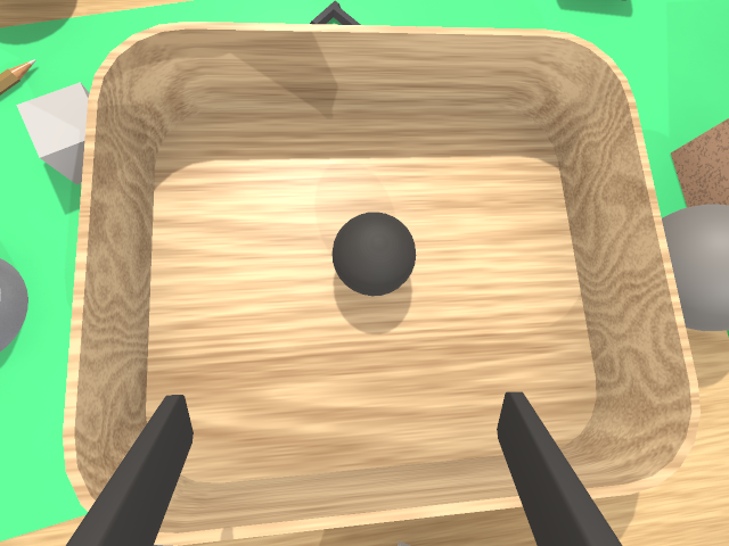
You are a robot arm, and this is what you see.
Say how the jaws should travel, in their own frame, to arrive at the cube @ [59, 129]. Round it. 6 inches left, 2 inches up, 6 inches forward
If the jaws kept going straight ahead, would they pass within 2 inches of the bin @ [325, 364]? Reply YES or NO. NO
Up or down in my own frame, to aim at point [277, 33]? up
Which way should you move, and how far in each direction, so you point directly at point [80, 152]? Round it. 5 inches left, 1 inch up
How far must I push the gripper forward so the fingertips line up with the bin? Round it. 4 inches
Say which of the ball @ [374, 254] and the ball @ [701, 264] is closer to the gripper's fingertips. the ball @ [374, 254]
